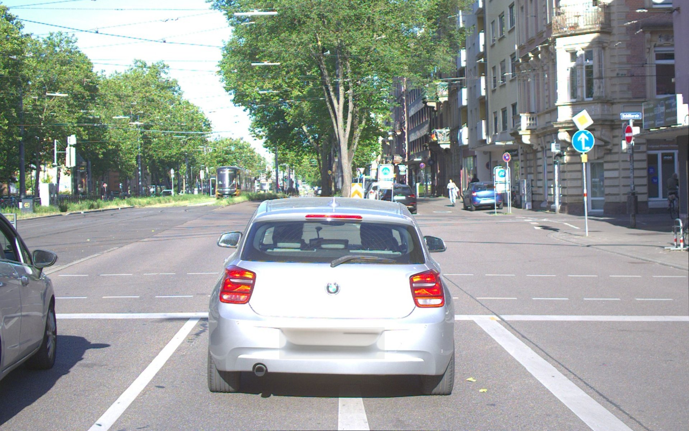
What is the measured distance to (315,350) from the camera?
831 centimetres

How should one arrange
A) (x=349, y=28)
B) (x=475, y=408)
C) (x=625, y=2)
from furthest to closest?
(x=349, y=28)
(x=625, y=2)
(x=475, y=408)

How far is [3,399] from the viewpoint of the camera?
303 inches

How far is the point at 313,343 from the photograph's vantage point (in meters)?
8.19

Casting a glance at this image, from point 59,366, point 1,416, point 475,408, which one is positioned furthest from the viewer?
point 59,366

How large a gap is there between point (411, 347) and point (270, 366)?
94 cm

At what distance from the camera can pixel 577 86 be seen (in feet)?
174

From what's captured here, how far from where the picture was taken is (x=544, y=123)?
61140 millimetres

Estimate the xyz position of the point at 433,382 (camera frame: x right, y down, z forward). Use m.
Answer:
(0.66, 1.23, 8.88)

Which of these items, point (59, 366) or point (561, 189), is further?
point (561, 189)

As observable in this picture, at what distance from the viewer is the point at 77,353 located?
434 inches

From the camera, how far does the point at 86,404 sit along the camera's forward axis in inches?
333

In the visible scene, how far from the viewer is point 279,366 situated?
8.21 metres

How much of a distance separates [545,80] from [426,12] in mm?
7713

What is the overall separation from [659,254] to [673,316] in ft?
38.4

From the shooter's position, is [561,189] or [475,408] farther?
[561,189]

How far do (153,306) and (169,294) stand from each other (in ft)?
4.56

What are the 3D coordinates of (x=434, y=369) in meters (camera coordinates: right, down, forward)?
(0.62, 1.06, 8.29)

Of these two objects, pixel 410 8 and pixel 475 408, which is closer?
pixel 475 408

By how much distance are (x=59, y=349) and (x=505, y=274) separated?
38.3 feet

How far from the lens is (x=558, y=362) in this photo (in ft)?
35.4

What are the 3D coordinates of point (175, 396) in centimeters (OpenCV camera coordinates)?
(-120, 132, 881)

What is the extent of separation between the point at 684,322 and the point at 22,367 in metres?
8.09
